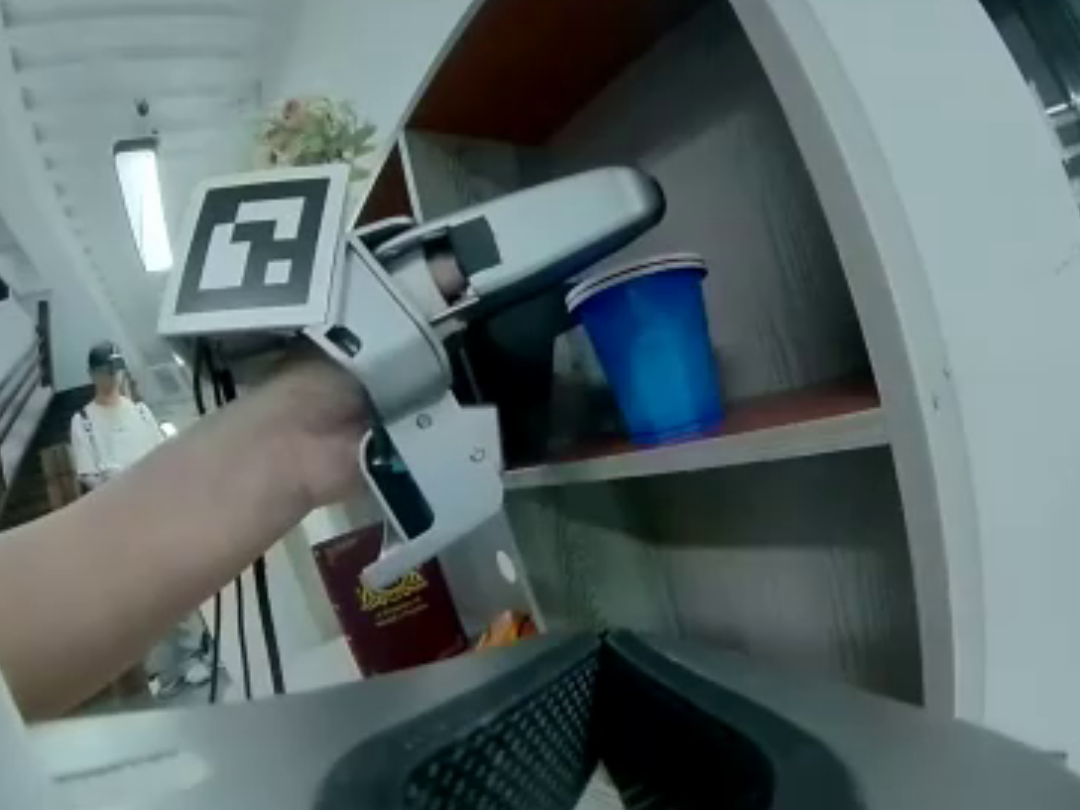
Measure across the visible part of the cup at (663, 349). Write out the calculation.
Physical size ≈ 5.5 cm
Edge pixels: (598, 366), (708, 338)
Apparent size = √((708 − 598)² + (366 − 338)²) = 114 px
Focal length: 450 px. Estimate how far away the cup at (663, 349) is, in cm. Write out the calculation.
Depth = focal length × physical size ÷ apparent size = 450 × 5.5 ÷ 114 = 21.7 cm
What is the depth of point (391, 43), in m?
0.540
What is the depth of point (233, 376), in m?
0.156
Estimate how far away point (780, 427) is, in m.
0.150
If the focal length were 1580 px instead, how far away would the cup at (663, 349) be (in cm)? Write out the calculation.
Depth = focal length × physical size ÷ apparent size = 1580 × 5.5 ÷ 114 = 76.2 cm
